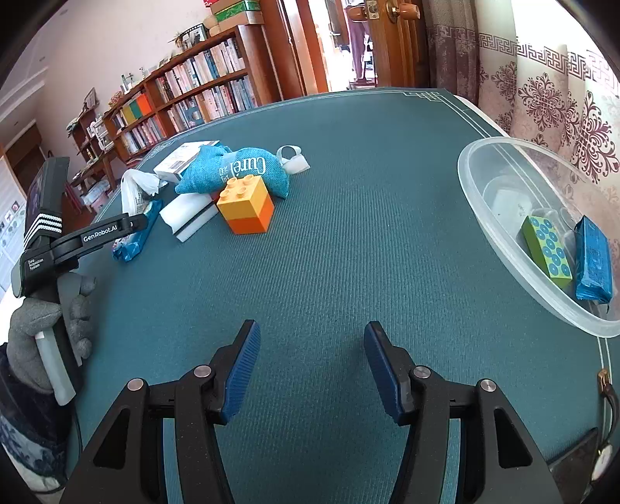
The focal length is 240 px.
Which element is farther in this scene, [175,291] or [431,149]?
[431,149]

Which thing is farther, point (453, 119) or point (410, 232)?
point (453, 119)

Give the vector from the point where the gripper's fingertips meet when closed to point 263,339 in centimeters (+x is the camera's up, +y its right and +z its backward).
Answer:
(-1.2, -3.0, -1.2)

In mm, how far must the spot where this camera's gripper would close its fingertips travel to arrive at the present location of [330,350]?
17

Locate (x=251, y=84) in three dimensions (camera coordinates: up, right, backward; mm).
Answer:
(887, -294, -921)

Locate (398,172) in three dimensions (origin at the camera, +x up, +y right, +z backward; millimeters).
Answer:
(88, 87, -212)

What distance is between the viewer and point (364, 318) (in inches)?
5.36

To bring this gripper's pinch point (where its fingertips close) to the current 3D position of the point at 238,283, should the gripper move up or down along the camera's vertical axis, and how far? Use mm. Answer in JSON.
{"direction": "up", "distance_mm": 21}

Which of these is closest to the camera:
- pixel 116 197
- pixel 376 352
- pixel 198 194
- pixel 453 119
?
pixel 376 352

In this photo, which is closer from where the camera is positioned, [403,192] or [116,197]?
[403,192]

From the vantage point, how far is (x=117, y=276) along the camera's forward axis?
0.710 feet

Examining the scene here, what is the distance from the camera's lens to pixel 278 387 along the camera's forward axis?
4.77 inches

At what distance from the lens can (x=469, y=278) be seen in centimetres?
13.3

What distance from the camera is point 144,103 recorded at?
1.15m

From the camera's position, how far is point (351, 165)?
23.4cm

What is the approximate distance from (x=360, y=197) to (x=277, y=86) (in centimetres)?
132.7

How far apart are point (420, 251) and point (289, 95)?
4.586 ft

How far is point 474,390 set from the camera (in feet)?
0.21

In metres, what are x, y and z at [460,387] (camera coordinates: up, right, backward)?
(-0.047, 0.056, -0.067)

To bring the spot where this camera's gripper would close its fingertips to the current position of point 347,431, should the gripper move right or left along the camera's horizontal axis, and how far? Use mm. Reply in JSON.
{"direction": "right", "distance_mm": 18}

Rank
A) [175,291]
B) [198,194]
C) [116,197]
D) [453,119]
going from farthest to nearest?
1. [116,197]
2. [453,119]
3. [198,194]
4. [175,291]

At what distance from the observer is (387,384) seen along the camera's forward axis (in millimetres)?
77

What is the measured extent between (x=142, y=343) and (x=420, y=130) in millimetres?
394

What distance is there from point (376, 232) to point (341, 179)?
78 millimetres

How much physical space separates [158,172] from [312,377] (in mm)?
308

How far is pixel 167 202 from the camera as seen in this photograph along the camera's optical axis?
28.2cm

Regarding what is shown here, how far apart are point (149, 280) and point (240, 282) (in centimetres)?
11.0
